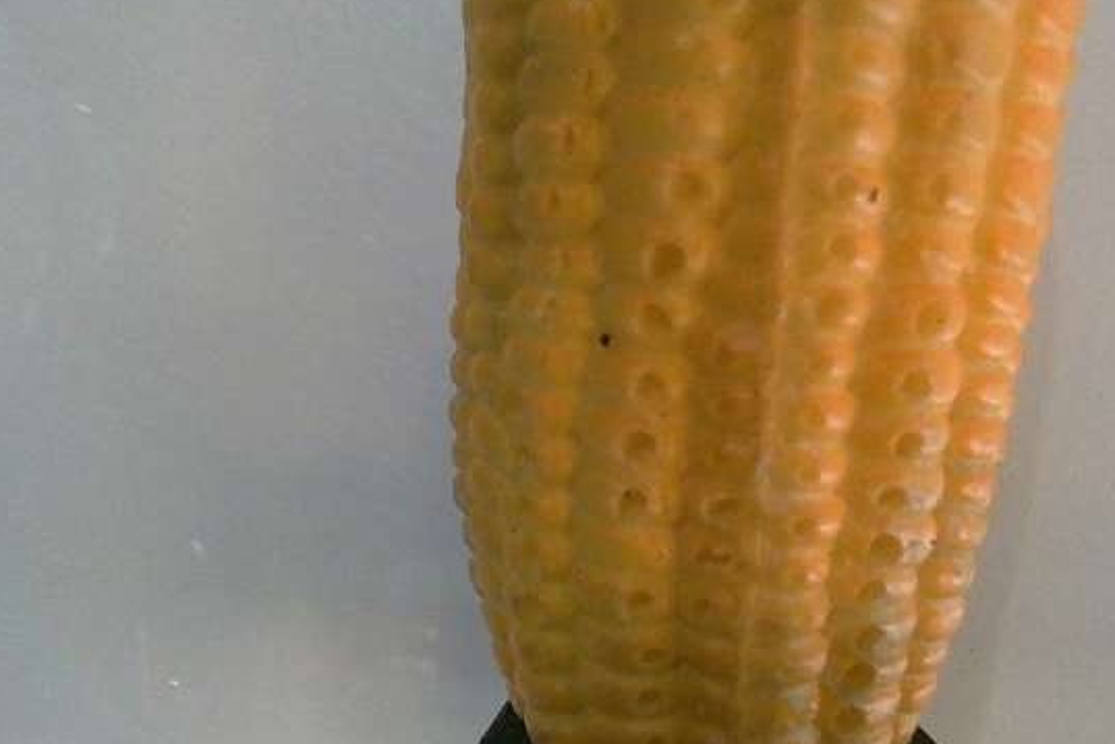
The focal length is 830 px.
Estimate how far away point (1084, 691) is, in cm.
11.2
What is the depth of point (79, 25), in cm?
11.4
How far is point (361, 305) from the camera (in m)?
0.12
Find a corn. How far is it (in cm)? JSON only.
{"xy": [745, 427], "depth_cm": 5.8}
